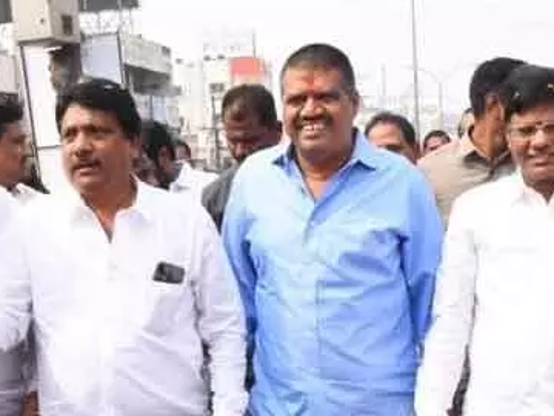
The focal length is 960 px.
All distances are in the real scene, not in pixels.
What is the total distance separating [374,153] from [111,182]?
2.55ft

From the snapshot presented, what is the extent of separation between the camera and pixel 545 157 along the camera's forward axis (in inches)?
105

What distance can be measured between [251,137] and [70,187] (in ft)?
6.50

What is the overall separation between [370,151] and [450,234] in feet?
1.13

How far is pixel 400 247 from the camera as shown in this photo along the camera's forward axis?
2.82 metres

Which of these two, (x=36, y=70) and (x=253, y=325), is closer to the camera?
(x=253, y=325)

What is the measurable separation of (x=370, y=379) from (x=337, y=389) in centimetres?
10

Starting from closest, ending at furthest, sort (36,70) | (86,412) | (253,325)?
(86,412), (253,325), (36,70)

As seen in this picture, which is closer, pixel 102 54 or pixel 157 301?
pixel 157 301

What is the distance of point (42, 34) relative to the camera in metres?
5.53

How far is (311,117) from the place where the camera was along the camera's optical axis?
2.80m

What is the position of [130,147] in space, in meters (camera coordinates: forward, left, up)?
(2.71, 0.41, 0.17)

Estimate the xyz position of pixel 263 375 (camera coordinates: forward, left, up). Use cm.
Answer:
(283, 4, -50)

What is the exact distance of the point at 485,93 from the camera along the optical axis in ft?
12.9

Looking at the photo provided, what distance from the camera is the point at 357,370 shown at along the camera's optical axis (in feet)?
8.80

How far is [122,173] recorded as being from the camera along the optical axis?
2668 mm

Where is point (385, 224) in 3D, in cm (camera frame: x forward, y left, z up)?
(276, -31, -5)

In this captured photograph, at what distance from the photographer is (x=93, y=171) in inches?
103

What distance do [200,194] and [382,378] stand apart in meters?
1.79

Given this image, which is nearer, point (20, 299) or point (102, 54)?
point (20, 299)

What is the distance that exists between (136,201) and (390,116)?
251cm

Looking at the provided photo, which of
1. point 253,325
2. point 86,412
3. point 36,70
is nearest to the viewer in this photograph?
point 86,412

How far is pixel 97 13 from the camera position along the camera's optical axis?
39.6 meters
